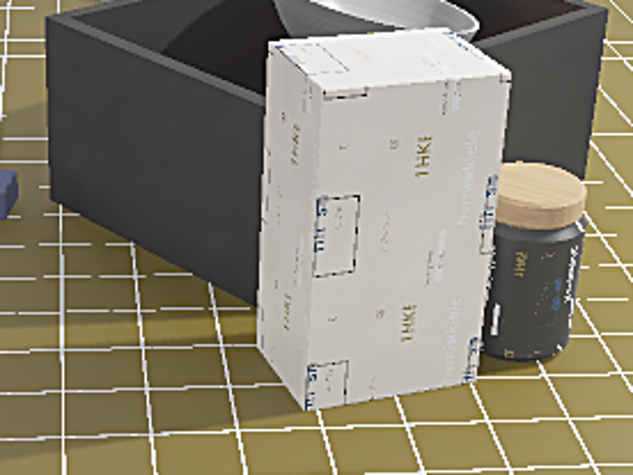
Q: Is the surface at column 19, row 88 more in the foreground than the jar at pixel column 533, row 262? Yes or no?
A: No
Q: Is the distance from the camera to the surface at column 514, row 134 smaller than the distance from the camera to the box at pixel column 377, row 212? Yes or no?
A: No
Q: For my depth test, please say which of the surface at column 79, row 24 and the surface at column 303, row 136 is the farther object.
A: The surface at column 79, row 24
Q: Verify: the surface at column 361, row 333 has smaller depth from the camera than the surface at column 104, row 111. Yes or no?
A: Yes
Q: Straight-line distance, the jar at pixel column 533, row 262 to the box at pixel column 377, row 212 in centimetres?
A: Roughly 10.4 cm
Q: Camera distance of the surface at column 533, row 356 in centimetres?
A: Roughly 82.5 cm
Q: If you measured straight from the surface at column 361, row 333 to the surface at column 514, row 134 with a ruler, what would you get in centimetres?
A: Roughly 26.3 cm
